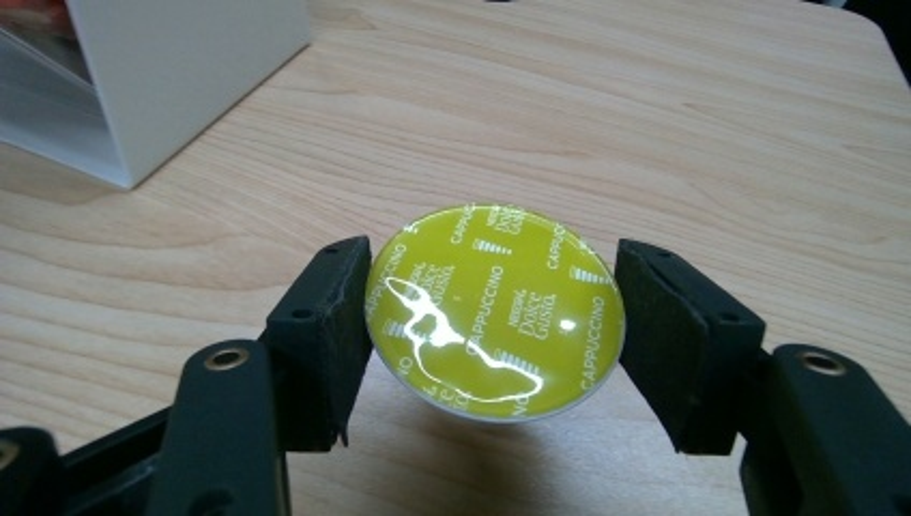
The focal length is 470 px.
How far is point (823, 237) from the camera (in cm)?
18.7
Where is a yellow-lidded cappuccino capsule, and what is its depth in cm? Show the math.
Location: (495, 306)
Endpoints: (366, 312), (622, 312)
Size in the image = 622 - 366 = 256 px
Real size ~ 4.9 cm
Depth = focal length * real size / size in the image = 470 * 4.9 / 256 = 9.0 cm
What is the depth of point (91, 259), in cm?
15.6
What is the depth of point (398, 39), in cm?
25.8
